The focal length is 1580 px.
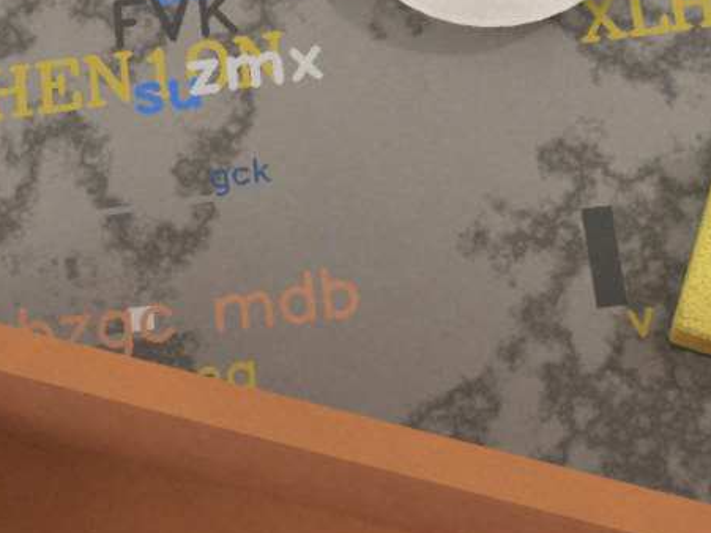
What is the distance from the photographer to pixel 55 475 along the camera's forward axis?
0.676 metres

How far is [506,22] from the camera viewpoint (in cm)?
69.1

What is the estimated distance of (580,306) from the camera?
68.0 centimetres

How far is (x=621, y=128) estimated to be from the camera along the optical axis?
69.9 centimetres

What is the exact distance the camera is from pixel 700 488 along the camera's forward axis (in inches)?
25.85

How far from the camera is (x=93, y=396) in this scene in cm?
46.6

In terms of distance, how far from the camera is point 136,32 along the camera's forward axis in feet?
2.388
